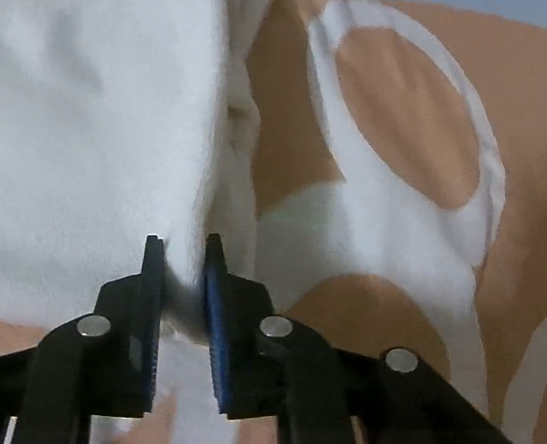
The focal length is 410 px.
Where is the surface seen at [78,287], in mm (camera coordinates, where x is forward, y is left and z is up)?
(125, 63, -24)

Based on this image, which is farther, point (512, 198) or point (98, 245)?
point (512, 198)

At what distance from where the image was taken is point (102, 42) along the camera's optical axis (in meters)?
0.158

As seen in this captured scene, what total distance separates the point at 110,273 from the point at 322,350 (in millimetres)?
82

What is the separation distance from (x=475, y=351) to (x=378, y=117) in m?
0.108

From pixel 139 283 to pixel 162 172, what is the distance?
58 mm

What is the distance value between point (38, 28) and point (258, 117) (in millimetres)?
116

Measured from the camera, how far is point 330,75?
184 millimetres

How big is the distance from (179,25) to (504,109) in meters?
0.171

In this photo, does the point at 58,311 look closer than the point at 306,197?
Yes

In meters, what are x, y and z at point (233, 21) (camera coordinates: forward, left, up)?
(0.172, 0.016, 0.091)

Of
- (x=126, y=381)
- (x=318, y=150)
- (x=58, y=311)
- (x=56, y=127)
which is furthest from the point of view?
(x=318, y=150)

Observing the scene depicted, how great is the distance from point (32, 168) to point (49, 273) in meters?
0.043

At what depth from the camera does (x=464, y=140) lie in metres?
0.178

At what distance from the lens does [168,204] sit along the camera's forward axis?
5.31 inches

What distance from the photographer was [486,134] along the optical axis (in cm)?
18.1

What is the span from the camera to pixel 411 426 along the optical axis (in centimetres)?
6.5

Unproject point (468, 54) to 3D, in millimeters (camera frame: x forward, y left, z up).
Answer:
(204, -117, 88)

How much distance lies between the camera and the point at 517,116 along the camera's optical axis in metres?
0.190

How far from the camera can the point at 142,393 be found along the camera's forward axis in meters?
0.069

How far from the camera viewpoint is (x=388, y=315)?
141 mm

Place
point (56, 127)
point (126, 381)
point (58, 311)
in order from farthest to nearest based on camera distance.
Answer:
1. point (56, 127)
2. point (58, 311)
3. point (126, 381)

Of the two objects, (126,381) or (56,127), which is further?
(56,127)
